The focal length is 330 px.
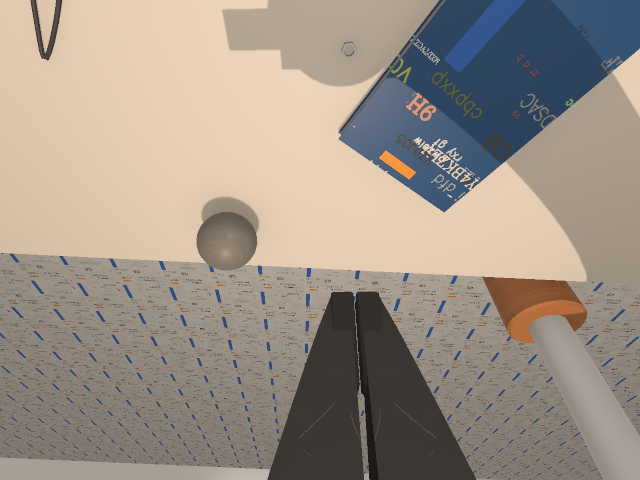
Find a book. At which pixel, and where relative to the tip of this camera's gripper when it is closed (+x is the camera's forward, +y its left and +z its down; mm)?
(485,86), offset (111, -105, -132)

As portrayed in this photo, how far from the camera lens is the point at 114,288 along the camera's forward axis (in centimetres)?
175.0

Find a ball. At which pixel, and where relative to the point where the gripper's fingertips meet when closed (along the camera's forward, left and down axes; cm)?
[226,241], offset (16.8, 9.6, -2.1)

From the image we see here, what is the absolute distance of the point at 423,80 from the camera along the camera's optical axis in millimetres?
235

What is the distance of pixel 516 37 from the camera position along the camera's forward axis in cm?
21.6

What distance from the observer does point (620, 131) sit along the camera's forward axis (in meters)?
0.269

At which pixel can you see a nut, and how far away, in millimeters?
[351,55], 234 millimeters

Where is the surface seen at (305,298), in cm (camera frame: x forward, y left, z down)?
(176.4, 7.7, 31.2)

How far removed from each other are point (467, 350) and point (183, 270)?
1.736 m

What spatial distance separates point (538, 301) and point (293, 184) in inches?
12.60

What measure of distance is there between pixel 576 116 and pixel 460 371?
232.7cm

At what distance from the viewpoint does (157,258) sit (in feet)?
1.244

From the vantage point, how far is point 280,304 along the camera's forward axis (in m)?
1.804

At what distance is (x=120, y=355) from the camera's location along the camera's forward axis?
220.9 cm

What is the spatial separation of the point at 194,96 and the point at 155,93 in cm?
3.0

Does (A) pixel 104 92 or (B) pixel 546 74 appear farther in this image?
(A) pixel 104 92

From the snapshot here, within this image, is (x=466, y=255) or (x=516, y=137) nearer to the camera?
(x=516, y=137)

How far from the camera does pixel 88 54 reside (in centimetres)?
24.1

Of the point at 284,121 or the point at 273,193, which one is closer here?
the point at 284,121

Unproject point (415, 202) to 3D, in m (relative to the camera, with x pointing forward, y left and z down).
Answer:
(0.319, -0.092, -0.036)
